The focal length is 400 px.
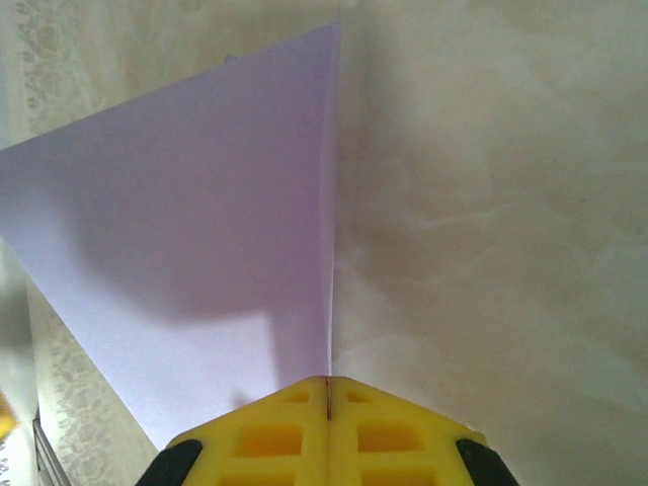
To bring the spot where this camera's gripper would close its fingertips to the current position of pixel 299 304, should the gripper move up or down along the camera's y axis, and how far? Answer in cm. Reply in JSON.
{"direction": "up", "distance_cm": 2.2}

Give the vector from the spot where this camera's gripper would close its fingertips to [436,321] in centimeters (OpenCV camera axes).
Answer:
(2.6, -1.8, 0.1)

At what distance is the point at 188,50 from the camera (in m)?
0.162

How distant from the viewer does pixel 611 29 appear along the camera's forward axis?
0.066 metres

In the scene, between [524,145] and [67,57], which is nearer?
[524,145]

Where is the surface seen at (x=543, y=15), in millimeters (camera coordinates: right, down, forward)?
(40, -43, 72)

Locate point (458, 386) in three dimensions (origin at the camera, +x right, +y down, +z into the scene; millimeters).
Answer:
(31, 32, 92)

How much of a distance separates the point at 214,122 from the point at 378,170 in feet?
0.136

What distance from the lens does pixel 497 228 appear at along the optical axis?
82 mm

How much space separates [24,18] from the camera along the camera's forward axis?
1.191ft

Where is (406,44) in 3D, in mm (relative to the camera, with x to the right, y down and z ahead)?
(19, -48, 93)

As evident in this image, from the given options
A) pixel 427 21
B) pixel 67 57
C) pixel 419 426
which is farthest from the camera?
pixel 67 57

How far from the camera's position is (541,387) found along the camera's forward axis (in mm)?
79

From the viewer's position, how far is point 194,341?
10.2 centimetres

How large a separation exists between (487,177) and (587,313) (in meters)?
0.032

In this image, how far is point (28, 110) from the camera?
0.390 metres

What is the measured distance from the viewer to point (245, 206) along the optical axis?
0.091 m

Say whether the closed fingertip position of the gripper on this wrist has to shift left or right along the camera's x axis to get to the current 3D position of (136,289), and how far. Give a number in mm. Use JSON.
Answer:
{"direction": "left", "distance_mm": 50}

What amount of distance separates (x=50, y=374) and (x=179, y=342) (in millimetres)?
515

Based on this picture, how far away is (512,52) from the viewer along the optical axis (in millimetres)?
77

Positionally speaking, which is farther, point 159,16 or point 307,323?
point 159,16

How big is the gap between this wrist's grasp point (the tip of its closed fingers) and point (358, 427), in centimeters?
2.5

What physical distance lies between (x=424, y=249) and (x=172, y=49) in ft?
0.479

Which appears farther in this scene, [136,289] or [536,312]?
[136,289]

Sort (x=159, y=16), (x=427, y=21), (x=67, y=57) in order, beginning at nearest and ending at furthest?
(x=427, y=21)
(x=159, y=16)
(x=67, y=57)

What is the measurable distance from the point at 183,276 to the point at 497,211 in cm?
7.4

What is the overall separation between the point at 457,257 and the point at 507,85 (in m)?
0.037
